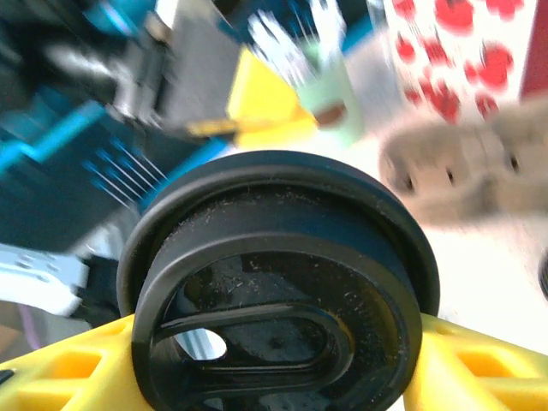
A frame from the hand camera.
Question: Depth comparison between the spot at pixel (223, 63) and the spot at pixel (408, 244): which is farther?
Answer: The spot at pixel (223, 63) is further.

Question: Given the round black lid located at (278, 283) and the spot at pixel (309, 23), return the one closer to the camera.
Answer: Pretty sure it's the round black lid located at (278, 283).

Question: Which is further into the scene, the spot at pixel (150, 384) or the spot at pixel (488, 62)?
Answer: Looks like the spot at pixel (488, 62).

Question: If I drew a straight line from the spot at pixel (488, 62) to the spot at pixel (408, 244), how long would it be? Report lengths in m.
Answer: That's roughly 0.392 m.

Question: How far away does the spot at pixel (227, 49) sit from the point where this was shot? Report lengths in m.
Answer: The spot at pixel (227, 49) sits about 0.169 m away.

Question: Could you estimate how far the spot at pixel (80, 348) is from the camera? Report lengths in m.
Answer: I'd say 0.072 m.

